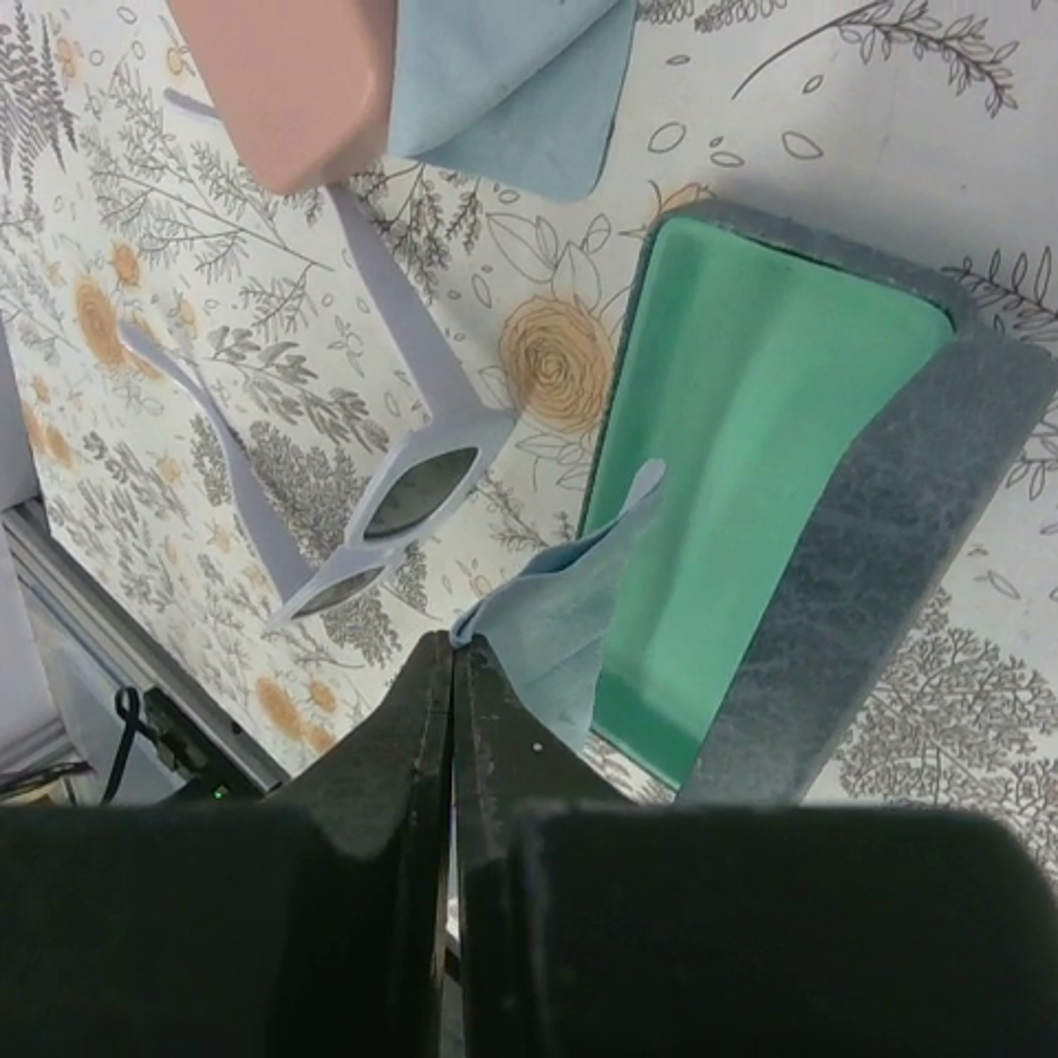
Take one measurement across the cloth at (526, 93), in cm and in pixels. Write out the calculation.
True size ≈ 5.1 cm
Edge pixels: (395, 83), (615, 101)
Size in the image = √((615 − 395)² + (101 − 83)²) = 221 px
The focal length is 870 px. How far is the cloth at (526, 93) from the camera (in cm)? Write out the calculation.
Distance from the camera = focal length × true size / size in the image = 870 × 5.1 / 221 = 20.1 cm
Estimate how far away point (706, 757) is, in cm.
14.7
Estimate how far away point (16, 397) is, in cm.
64.2
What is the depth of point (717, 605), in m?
0.239
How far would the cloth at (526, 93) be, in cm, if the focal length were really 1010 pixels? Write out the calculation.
Distance from the camera = focal length × true size / size in the image = 1010 × 5.1 / 221 = 23.3 cm
